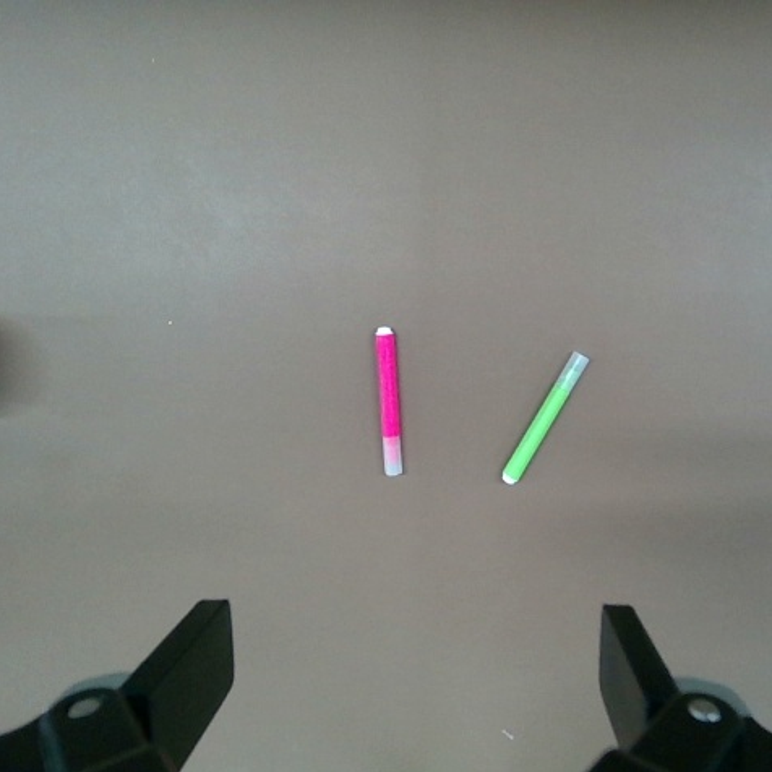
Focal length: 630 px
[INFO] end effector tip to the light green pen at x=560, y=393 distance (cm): 40.5
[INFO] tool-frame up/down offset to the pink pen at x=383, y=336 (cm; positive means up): 6.3
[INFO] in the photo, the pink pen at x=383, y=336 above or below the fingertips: above
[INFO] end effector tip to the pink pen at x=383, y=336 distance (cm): 40.3
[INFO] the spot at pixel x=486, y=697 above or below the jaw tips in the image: below
